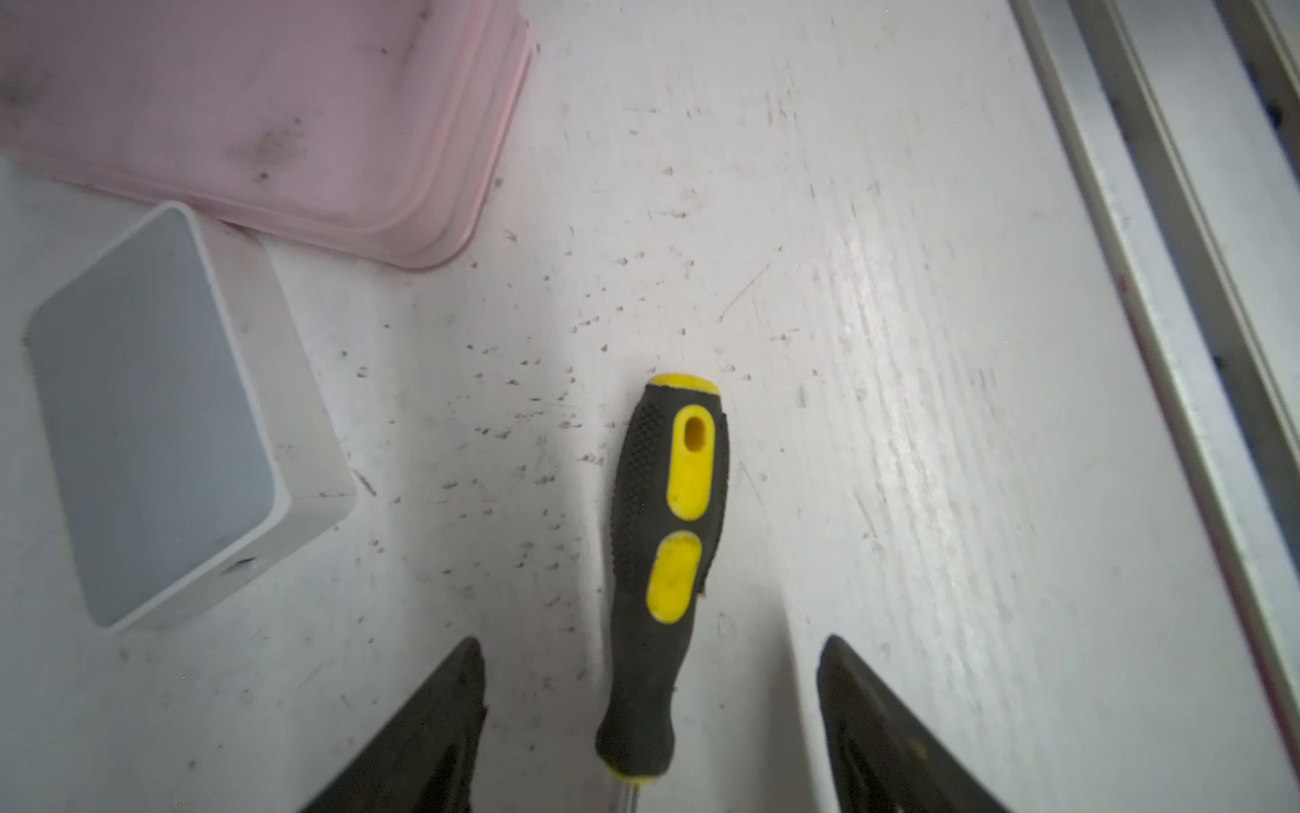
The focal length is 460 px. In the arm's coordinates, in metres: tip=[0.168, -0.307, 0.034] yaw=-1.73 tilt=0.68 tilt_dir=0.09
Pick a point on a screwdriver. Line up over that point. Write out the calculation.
Screwdriver: pixel (667, 534)
Going straight down, the gripper lands at: (651, 649)
Gap right in the picture ≈ 0.004 m
Gap up in the picture ≈ 0.023 m
Picture right, in the arm's axes = (cos(yaw), sin(yaw)) = (cos(-1.73), sin(-1.73)) = (-0.159, -0.987)
Picture up, in the arm's axes = (-sin(yaw), cos(yaw)) = (0.987, -0.159)
Move = gap right · picture right + gap up · picture up = 0.004 · (-0.159, -0.987) + 0.023 · (0.987, -0.159) = (0.022, -0.008) m
New position = tip + move = (0.168, -0.307) + (0.022, -0.008) = (0.190, -0.315) m
Distance to move = √(0.022² + (-0.008)²) = 0.023 m
Lined up before moving (within 0.02 m)? 0.023 ≥ 0.02, so no
